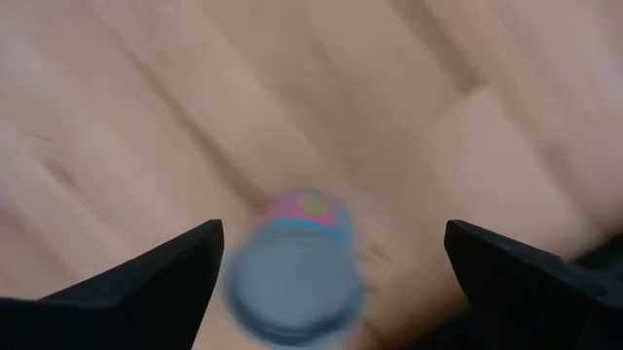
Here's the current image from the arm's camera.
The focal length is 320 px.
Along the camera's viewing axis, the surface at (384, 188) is 18.6 cm out.
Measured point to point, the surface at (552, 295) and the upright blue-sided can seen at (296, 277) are 10.1 cm apart.
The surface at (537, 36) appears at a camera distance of 16.4 cm.
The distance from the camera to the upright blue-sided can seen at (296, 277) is 14.6 cm.
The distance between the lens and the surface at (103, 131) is 18.9 cm.
